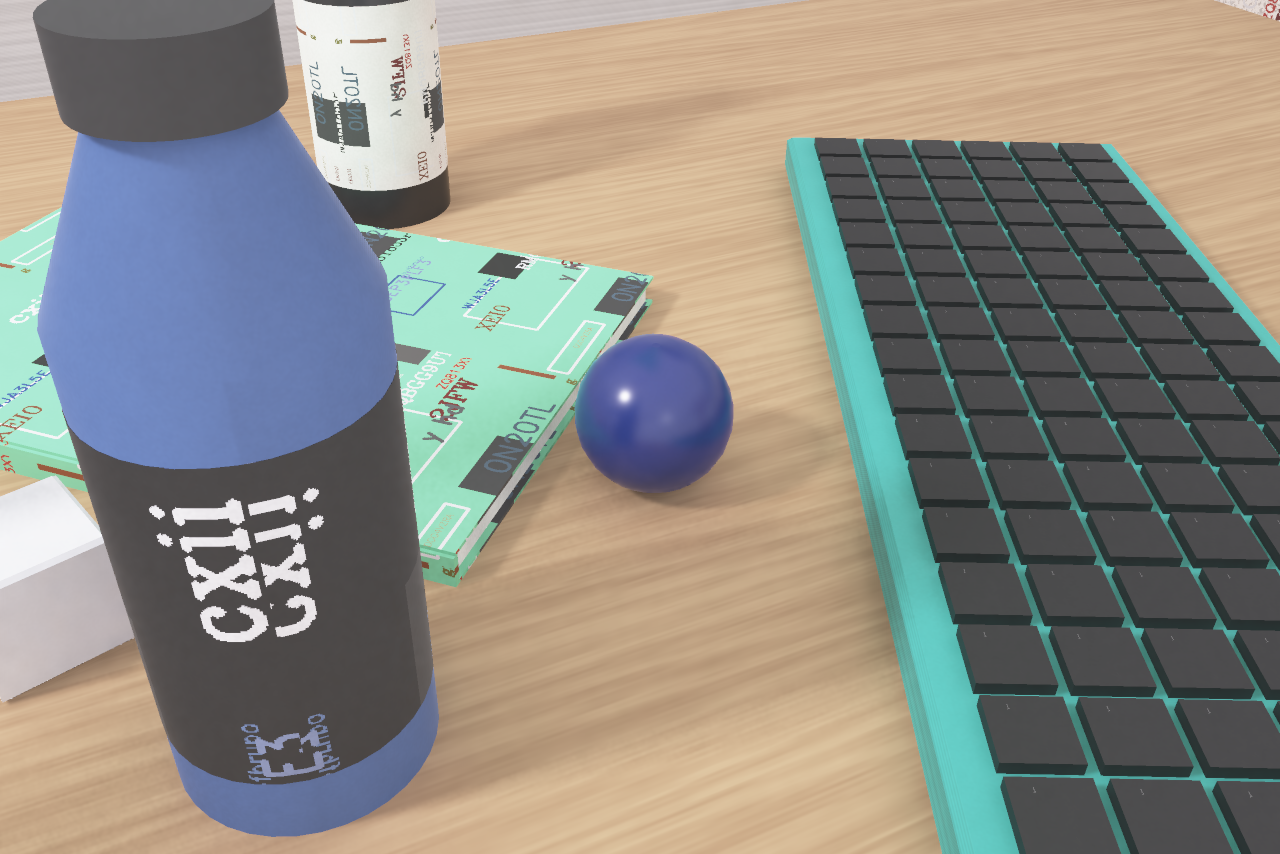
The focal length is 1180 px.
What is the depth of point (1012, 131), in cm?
51.4
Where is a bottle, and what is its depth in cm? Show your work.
Pixel: (236, 415)
Edges: (69, 431), (400, 389)
Size in pixels = √((400 − 69)² + (431 − 389)²) = 334 px
Physical size ≈ 4.8 cm
Depth = focal length × physical size ÷ size in pixels = 1180 × 4.8 ÷ 334 = 17.0 cm
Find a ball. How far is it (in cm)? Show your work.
Pixel: (654, 413)
Edges: (575, 413), (733, 413)
Size in pixels = 733 − 575 = 158 px
Physical size ≈ 3.8 cm
Depth = focal length × physical size ÷ size in pixels = 1180 × 3.8 ÷ 158 = 28.4 cm
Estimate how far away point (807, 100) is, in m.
0.541
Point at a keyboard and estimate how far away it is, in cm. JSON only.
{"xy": [1057, 490], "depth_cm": 27.7}
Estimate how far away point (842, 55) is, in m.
0.596
